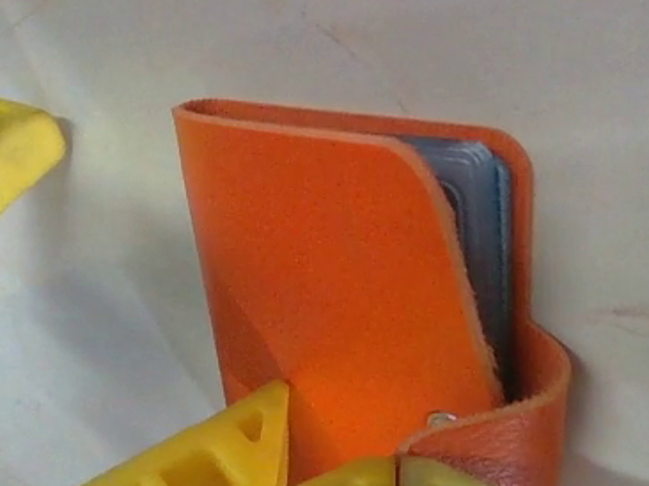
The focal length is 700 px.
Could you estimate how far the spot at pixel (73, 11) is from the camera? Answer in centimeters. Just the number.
16.8

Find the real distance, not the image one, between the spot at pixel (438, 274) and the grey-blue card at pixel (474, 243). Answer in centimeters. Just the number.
0.7

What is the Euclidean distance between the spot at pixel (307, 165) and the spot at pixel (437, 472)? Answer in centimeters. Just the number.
5.4

